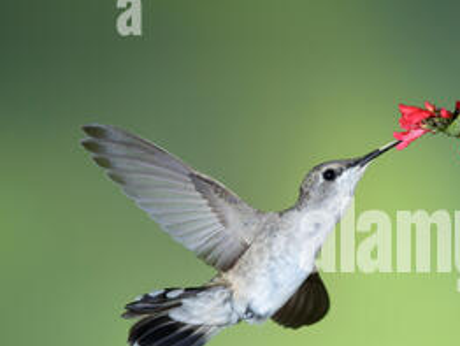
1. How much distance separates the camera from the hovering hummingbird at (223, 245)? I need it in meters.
0.361 meters
